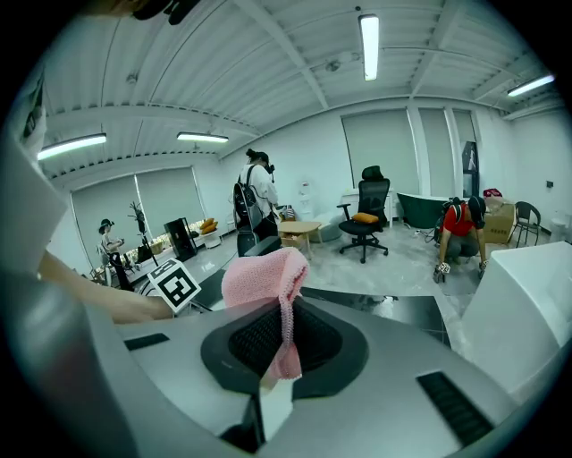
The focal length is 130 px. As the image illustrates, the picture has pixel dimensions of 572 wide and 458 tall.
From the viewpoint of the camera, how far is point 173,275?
0.605ft

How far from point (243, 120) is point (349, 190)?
286.5 centimetres

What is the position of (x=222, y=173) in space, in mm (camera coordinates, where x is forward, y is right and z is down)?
(4199, -2298, -1940)

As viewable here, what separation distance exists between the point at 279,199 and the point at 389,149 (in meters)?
2.941

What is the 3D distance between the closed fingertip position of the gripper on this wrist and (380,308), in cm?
29.2

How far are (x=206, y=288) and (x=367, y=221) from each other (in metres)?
1.741

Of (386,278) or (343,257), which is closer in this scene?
(386,278)

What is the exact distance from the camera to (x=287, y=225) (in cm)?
227.8

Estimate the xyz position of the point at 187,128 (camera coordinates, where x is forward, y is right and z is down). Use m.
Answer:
(2.065, -2.182, -2.154)

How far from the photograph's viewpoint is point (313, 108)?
236.3 centimetres

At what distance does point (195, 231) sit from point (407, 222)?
5.383 m

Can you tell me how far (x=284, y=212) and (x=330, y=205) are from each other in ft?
3.861

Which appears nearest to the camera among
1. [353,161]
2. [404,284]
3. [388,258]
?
[404,284]

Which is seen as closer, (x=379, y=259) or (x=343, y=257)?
(x=379, y=259)

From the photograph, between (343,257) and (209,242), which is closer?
(343,257)

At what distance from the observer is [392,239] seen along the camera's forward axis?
6.271 feet

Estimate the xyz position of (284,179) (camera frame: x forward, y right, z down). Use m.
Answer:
(3.414, -0.124, -1.306)

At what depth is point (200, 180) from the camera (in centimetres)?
361.7

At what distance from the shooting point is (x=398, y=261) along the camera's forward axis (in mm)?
1399

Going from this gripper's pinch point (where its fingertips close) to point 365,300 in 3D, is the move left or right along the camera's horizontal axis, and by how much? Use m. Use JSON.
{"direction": "right", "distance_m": 0.195}

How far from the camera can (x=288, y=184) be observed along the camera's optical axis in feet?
11.244

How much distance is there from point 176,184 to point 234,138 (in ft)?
7.013

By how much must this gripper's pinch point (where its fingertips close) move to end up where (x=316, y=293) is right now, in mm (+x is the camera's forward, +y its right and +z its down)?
(245, 84, 128)

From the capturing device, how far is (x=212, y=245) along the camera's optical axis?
3.487m

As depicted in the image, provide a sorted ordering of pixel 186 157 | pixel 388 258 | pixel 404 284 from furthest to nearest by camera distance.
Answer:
pixel 186 157, pixel 388 258, pixel 404 284

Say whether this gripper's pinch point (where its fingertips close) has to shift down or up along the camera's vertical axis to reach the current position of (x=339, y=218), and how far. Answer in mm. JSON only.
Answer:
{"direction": "up", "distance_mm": 242}

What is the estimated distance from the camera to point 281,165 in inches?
130.59
